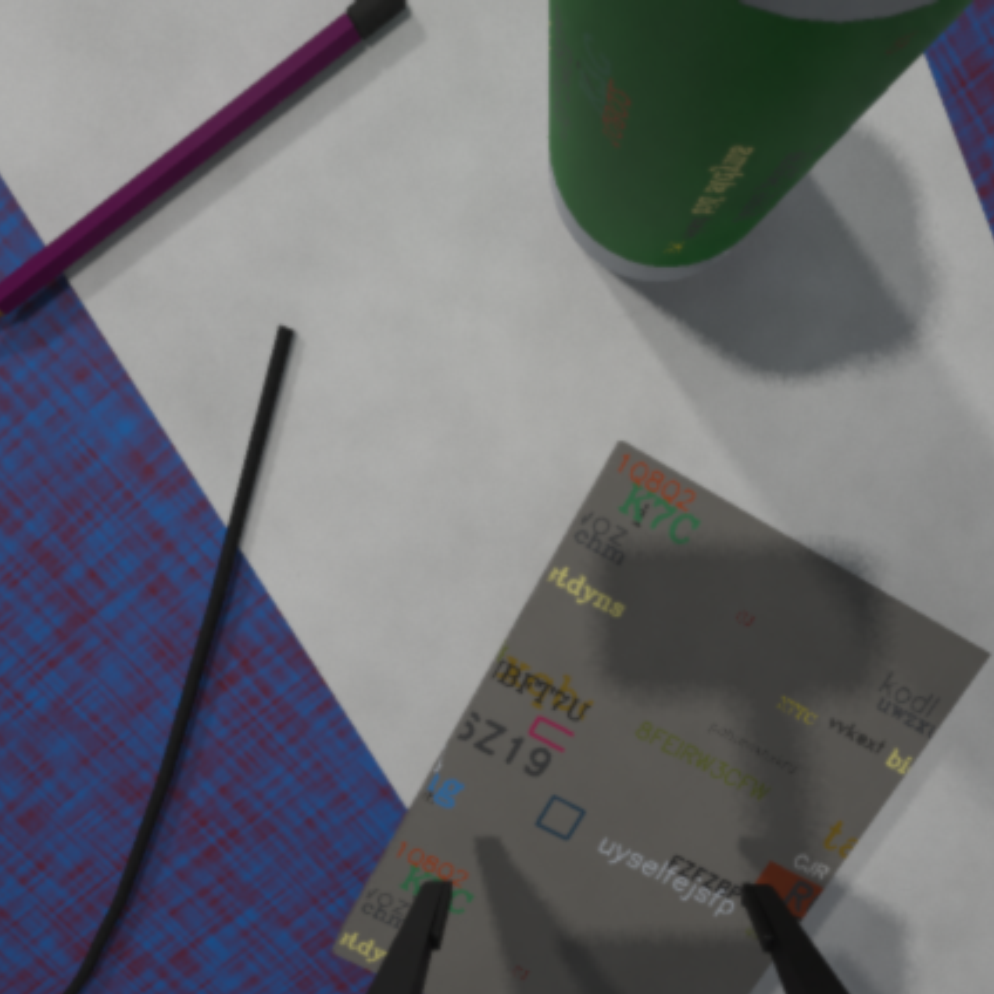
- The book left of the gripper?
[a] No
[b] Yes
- a
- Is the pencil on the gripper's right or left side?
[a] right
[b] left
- b
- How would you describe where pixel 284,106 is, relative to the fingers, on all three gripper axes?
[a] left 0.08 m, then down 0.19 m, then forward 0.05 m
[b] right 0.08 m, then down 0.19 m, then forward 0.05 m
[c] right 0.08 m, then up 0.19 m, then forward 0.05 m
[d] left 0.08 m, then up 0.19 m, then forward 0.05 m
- d
